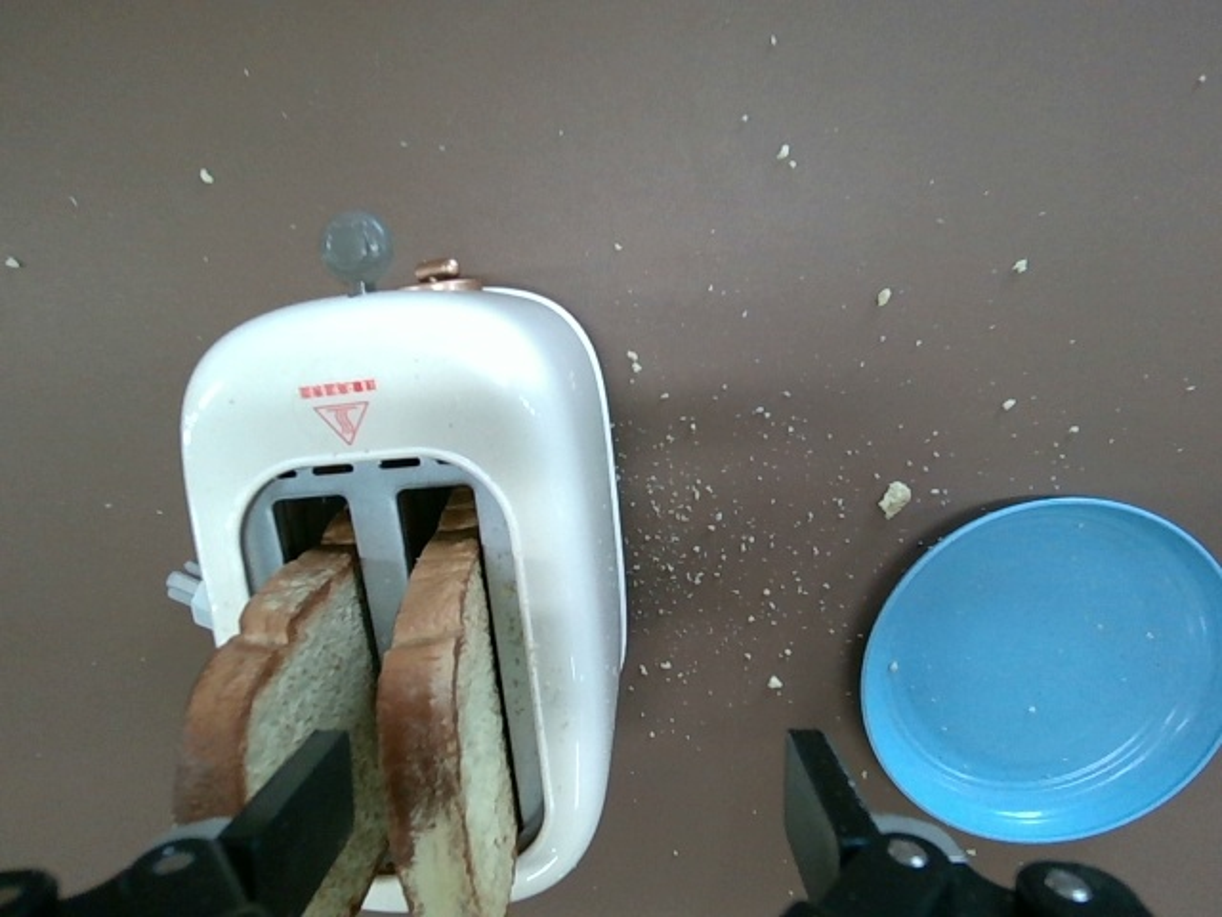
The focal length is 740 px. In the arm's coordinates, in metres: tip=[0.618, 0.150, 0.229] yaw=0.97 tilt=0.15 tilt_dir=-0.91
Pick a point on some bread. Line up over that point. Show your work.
Bread: at (451, 807)
Going straight down, the gripper lands at: (602, 577)
Error right in the image ≈ -0.029 m
Error up in the image ≈ -0.019 m
Image right, in the arm's axes = (cos(yaw), sin(yaw)) = (cos(0.97), sin(0.97)) = (0.565, 0.825)
Image up, in the arm's axes = (-sin(yaw), cos(yaw)) = (-0.825, 0.565)
Move = error right × image right + error up × image up = -0.029 × (0.565, 0.825) + (-0.019) × (-0.825, 0.565) = (-0.001, -0.035) m
Goal = tip + move = (0.618, 0.150) + (-0.001, -0.035) = (0.617, 0.115) m
Distance to move = √((-0.001)² + (-0.035)²) = 0.035 m
Lined up before moving (within 0.02 m)? 0.035 ≥ 0.02, so no
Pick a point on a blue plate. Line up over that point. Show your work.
Blue plate: at (1041, 679)
Going straight down, the gripper lands at: (602, 577)
Error right in the image ≈ 0.231 m
Error up in the image ≈ -0.113 m
Image right, in the arm's axes = (cos(yaw), sin(yaw)) = (cos(0.97), sin(0.97)) = (0.565, 0.825)
Image up, in the arm's axes = (-sin(yaw), cos(yaw)) = (-0.825, 0.565)
Move = error right × image right + error up × image up = 0.231 × (0.565, 0.825) + (-0.113) × (-0.825, 0.565) = (0.224, 0.127) m
Goal = tip + move = (0.618, 0.150) + (0.224, 0.127) = (0.842, 0.277) m
Distance to move = √(0.224² + 0.127²) = 0.257 m
Lined up before moving (within 0.02 m)? 0.257 ≥ 0.02, so no
